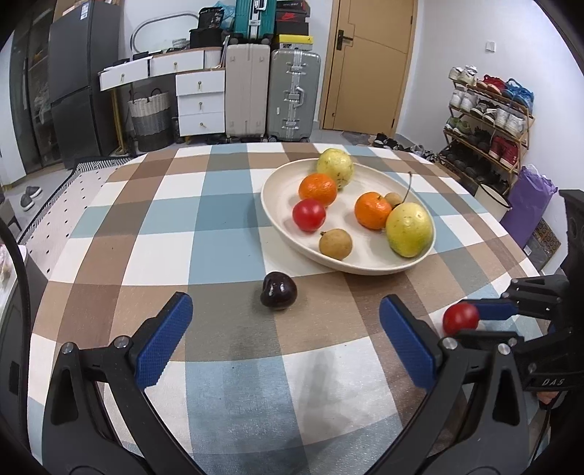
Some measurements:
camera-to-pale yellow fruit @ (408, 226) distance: 20.9 cm
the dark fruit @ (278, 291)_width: 2.8 cm
